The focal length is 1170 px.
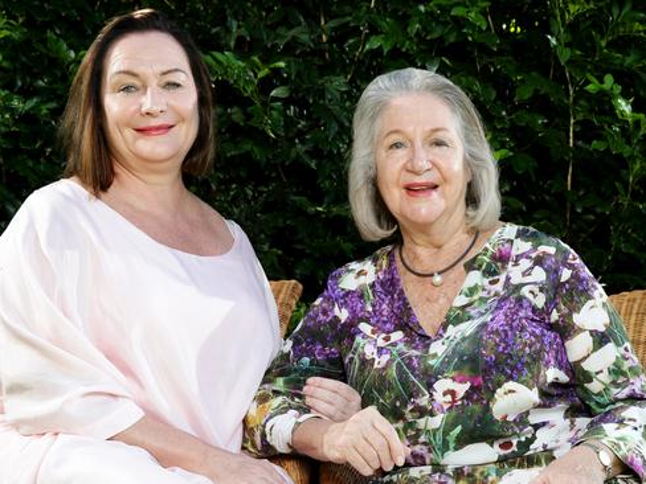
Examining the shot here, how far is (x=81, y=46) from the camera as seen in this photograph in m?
4.12

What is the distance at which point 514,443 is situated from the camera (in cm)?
278

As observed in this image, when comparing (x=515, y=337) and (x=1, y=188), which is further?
(x=1, y=188)

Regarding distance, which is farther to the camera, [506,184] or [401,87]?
[506,184]

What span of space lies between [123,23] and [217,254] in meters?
0.64

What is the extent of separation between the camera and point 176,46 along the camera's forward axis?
3.02 meters

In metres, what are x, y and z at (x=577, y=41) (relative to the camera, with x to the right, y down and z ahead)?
(0.88, -0.69, 4.05)

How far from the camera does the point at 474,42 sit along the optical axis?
405 cm

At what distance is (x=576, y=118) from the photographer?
404 cm

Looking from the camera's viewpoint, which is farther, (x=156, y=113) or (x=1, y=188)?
(x=1, y=188)

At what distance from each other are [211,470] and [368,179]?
36.0 inches

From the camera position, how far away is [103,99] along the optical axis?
296cm

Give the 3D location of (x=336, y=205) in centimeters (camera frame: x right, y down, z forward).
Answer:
(5, -13, 403)

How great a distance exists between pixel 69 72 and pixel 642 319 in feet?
6.80

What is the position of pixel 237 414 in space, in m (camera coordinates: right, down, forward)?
(-0.21, 0.43, 2.92)

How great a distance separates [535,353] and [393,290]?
0.42 m

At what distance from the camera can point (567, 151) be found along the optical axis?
13.3ft

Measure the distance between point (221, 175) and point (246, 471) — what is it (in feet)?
5.27

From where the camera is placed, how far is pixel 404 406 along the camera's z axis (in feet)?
9.28

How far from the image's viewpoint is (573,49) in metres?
3.96

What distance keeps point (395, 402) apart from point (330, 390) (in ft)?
0.57
